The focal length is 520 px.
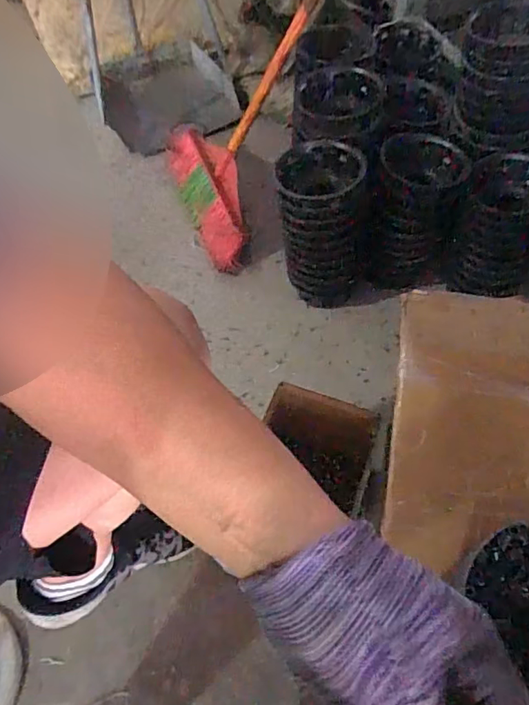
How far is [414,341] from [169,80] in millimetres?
1154

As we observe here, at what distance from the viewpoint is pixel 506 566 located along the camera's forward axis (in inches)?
16.34

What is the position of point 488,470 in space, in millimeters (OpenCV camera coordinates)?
(215, 114, 479)

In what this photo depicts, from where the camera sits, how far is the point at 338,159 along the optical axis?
2.648 ft

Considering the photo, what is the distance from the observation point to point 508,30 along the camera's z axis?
782 millimetres

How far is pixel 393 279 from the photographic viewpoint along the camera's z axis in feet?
3.021

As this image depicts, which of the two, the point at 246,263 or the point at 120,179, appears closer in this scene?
the point at 246,263

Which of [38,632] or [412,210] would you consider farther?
[412,210]

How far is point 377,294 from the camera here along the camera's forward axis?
940 mm

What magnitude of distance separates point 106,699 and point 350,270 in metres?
0.723

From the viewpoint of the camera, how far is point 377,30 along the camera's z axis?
104.1cm

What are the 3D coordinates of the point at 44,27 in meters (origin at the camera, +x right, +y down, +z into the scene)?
(-0.590, -0.874, 1.508)

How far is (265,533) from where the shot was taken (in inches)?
9.52

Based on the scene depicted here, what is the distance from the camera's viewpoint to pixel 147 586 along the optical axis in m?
0.719

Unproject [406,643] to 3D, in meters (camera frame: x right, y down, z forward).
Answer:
(0.058, 0.118, 0.200)

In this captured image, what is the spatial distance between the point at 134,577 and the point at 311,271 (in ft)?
1.815

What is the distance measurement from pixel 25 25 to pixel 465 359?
159.4 cm

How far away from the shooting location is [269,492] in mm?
244

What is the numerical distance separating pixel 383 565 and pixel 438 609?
0.029 metres

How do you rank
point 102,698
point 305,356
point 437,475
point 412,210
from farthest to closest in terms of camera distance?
point 305,356 > point 412,210 > point 102,698 > point 437,475

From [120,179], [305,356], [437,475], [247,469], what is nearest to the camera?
[247,469]

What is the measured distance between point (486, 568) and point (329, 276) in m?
0.578

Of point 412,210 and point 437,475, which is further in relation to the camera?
point 412,210
